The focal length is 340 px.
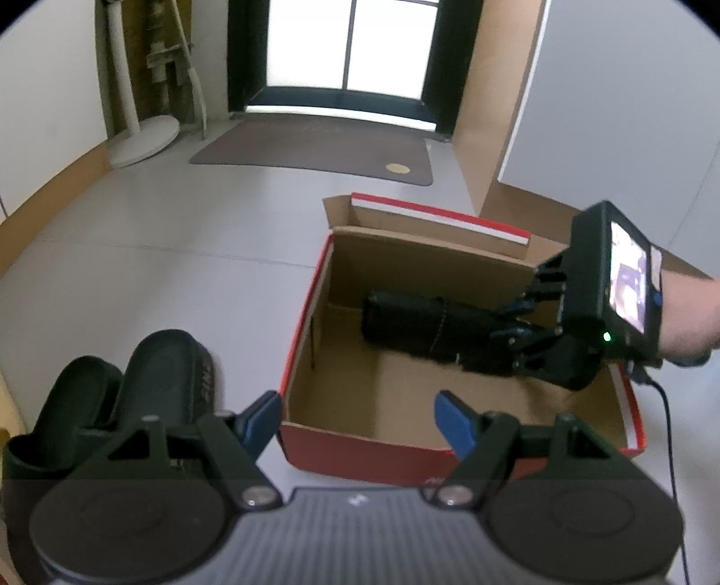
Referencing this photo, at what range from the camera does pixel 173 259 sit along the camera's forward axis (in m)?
0.433

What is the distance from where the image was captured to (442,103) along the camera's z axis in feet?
2.781

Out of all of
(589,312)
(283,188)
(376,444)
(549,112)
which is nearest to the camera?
(589,312)

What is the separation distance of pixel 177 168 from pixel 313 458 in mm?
704

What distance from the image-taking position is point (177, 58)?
0.735 m

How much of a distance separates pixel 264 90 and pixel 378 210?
0.719m

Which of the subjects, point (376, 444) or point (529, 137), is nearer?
point (376, 444)

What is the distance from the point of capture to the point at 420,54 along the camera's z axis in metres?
0.778

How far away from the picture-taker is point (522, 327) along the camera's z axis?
309 mm

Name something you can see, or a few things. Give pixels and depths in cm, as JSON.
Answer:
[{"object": "open cardboard box", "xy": [405, 405], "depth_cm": 30.8}, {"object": "brown doormat", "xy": [314, 149], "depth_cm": 74.0}]

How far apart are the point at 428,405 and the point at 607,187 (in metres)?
0.513

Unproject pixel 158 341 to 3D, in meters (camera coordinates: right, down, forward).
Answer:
(-0.213, 0.048, 0.304)

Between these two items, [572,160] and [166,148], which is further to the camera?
[166,148]

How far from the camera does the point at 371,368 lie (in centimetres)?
33.4

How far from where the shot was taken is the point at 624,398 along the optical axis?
8.83 inches

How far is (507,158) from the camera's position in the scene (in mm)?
480

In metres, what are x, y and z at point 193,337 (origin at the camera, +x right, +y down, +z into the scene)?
(-0.190, 0.049, 0.345)

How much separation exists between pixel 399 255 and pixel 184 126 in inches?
37.87
